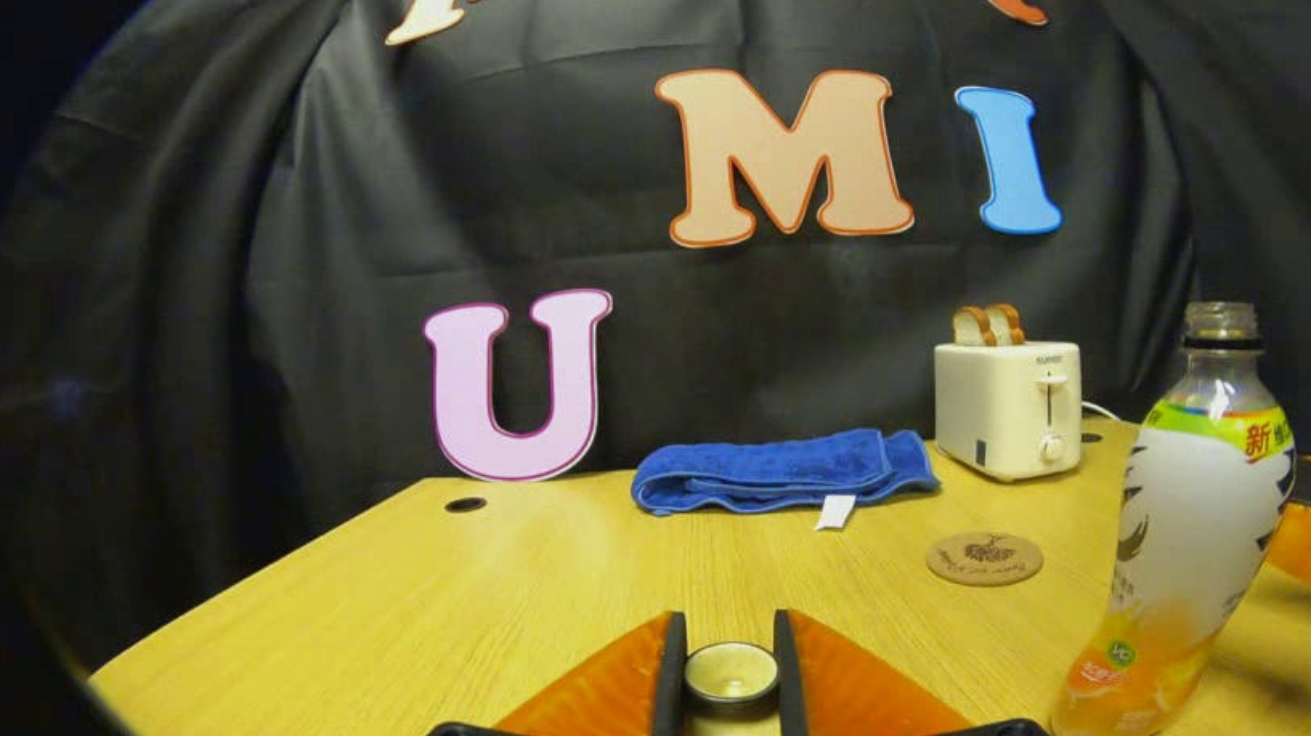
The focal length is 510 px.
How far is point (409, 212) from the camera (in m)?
0.64
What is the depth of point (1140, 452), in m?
0.11
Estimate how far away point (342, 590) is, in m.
0.29
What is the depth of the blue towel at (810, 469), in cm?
56.3
